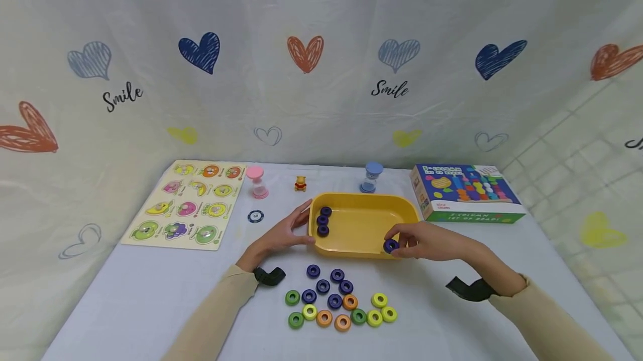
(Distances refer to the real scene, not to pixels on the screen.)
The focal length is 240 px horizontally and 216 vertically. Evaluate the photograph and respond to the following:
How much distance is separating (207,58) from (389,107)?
431 mm

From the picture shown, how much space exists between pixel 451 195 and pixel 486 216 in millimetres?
96

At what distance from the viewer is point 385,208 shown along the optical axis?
57.7cm

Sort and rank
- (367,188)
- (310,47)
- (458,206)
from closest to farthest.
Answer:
(310,47)
(458,206)
(367,188)

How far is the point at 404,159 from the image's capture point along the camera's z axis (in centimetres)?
73.4

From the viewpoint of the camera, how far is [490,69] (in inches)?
19.82

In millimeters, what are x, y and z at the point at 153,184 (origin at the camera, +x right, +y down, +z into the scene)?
(-450, 11, 662)

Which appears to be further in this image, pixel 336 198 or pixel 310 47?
pixel 336 198

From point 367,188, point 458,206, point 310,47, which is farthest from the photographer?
point 367,188

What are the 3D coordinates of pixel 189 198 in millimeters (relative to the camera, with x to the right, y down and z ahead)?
(-329, 52, 623)

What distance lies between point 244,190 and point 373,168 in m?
0.348

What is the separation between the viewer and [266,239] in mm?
494

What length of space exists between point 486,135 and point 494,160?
0.381 feet

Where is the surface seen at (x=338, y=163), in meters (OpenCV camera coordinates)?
(0.075, -0.060, 0.736)

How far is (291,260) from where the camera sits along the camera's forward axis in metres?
0.508

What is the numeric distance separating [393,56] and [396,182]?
0.353 metres

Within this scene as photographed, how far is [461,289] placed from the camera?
1.226 feet

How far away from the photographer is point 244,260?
456 mm

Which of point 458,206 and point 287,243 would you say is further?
point 458,206

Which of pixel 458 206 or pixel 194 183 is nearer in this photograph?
pixel 458 206

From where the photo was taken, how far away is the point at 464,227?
0.607 m

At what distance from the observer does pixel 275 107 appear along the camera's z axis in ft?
1.956

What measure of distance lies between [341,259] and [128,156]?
57.0 cm
